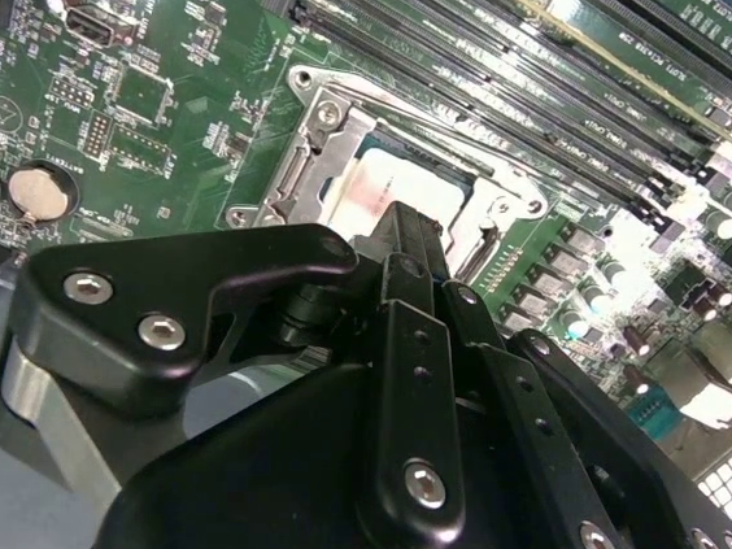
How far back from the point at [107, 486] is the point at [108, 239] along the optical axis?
13.2 cm
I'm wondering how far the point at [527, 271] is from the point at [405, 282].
10.2 cm
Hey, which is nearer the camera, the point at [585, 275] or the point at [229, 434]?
The point at [229, 434]
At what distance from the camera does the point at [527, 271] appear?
20.5 cm
